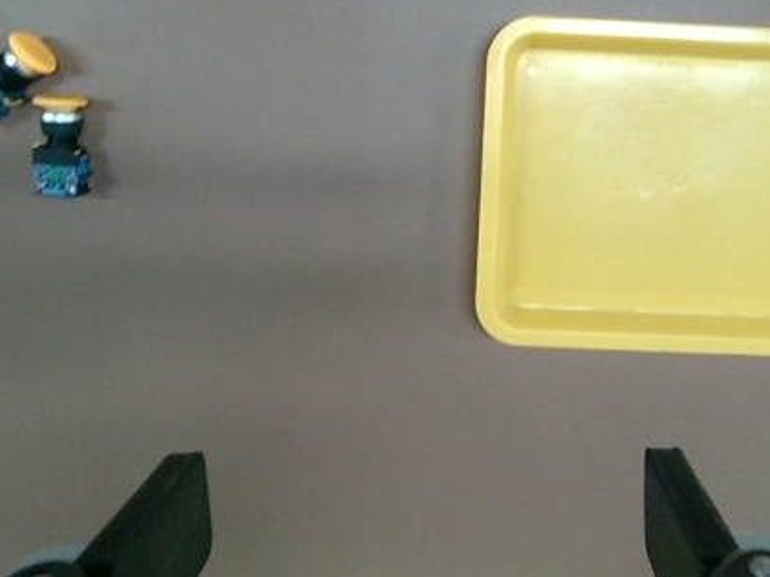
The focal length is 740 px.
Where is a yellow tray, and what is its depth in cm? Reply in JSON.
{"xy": [692, 186], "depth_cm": 61.1}
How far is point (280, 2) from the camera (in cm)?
58.6
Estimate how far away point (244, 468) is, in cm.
64.8
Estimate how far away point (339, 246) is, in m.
0.617
